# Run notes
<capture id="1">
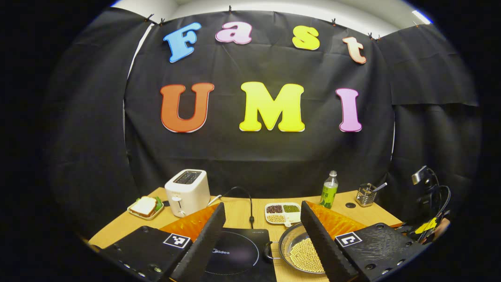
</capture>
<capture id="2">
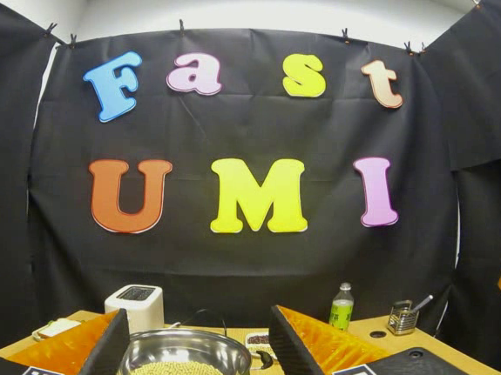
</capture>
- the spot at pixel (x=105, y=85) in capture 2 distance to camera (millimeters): 968
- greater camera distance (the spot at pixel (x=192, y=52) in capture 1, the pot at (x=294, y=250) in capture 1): spot at pixel (x=192, y=52) in capture 1
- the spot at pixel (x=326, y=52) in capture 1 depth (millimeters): 681
